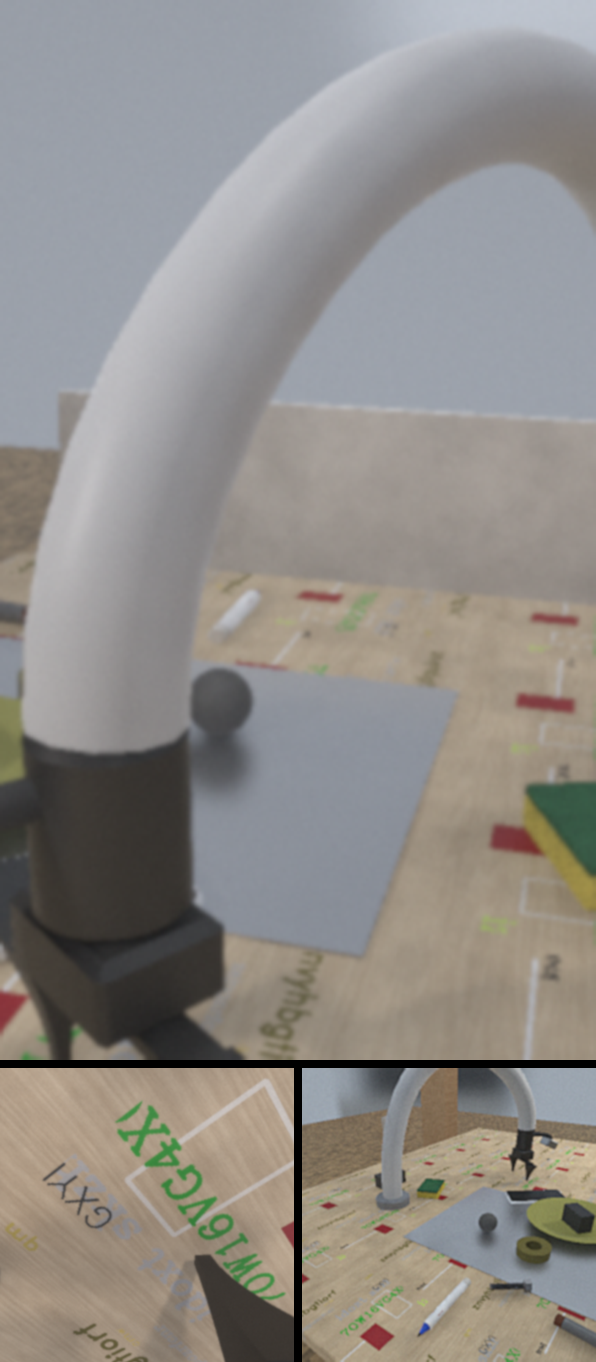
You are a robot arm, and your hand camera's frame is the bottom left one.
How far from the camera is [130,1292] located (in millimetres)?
135

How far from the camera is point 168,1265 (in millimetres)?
128

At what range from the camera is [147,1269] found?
0.128 m

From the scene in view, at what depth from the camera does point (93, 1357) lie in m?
0.159

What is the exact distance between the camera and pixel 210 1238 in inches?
4.81

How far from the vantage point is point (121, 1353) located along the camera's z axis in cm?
15.9

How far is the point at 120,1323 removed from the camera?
14.7 cm

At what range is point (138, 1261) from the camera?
12.5 centimetres

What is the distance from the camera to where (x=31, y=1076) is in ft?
0.259
